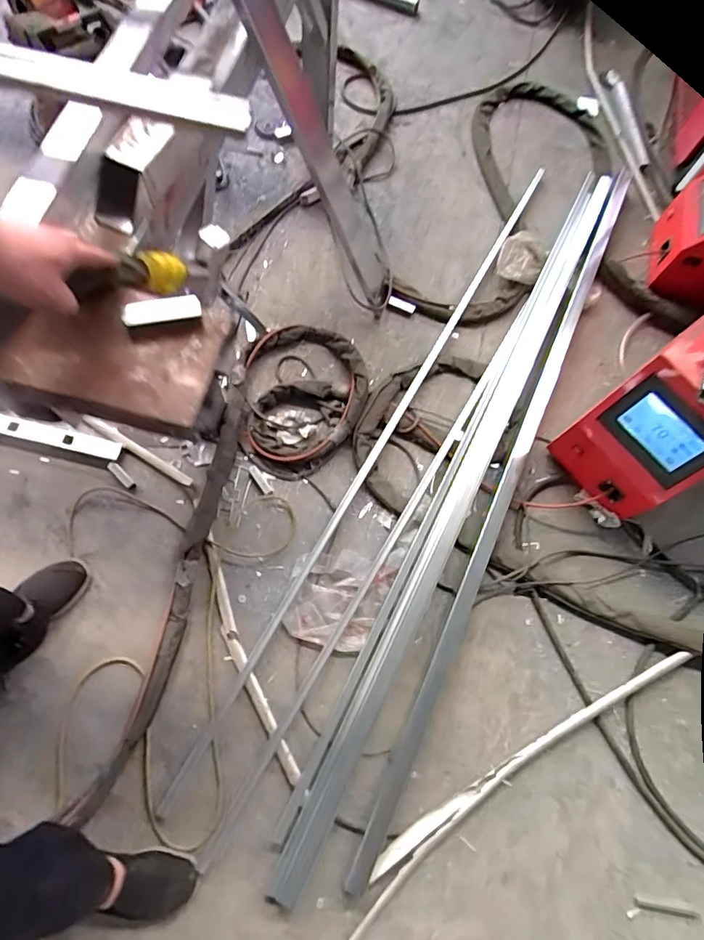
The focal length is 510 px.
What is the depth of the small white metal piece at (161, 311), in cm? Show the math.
Opposite edges: (121, 316), (201, 305)
Actual size ≈ 9.0 cm
Apparent size = √((201 − 121)² + (316 − 305)²) = 81 px
Depth = focal length × actual size ÷ apparent size = 510 × 9.0 ÷ 81 = 56.7 cm
